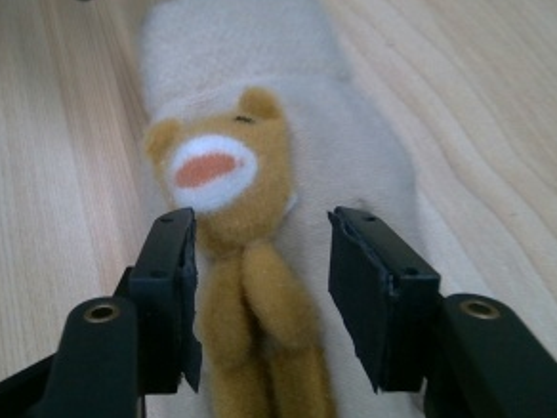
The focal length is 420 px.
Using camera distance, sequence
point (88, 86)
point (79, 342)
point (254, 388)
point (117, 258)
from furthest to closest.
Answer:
1. point (88, 86)
2. point (117, 258)
3. point (254, 388)
4. point (79, 342)

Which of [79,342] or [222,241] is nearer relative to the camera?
[79,342]

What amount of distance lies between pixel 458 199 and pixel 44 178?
164 mm

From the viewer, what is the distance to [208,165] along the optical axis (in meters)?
0.12

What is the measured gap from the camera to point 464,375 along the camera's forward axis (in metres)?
0.06

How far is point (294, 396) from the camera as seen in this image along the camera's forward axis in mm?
101

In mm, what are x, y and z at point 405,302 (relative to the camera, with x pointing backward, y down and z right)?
(-72, 16, 21)

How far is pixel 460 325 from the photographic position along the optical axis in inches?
2.62

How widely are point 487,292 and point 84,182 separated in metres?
0.16

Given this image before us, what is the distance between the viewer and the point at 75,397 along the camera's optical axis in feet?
0.16

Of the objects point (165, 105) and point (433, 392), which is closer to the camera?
point (433, 392)

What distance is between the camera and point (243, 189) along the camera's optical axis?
0.12 m

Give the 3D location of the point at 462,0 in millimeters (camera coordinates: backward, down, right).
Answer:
(-205, -97, 85)

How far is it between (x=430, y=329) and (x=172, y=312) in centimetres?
4.4

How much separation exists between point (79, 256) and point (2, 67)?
4.10 inches

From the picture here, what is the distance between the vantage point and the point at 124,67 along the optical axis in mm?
181

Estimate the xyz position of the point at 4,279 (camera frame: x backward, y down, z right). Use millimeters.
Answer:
(-144, 27, -103)

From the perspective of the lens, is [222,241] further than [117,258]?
No

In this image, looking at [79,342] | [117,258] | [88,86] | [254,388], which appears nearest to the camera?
[79,342]

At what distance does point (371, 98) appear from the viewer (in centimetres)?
18.2

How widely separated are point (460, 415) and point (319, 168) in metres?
0.09

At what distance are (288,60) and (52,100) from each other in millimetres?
105

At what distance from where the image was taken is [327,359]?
0.355 feet
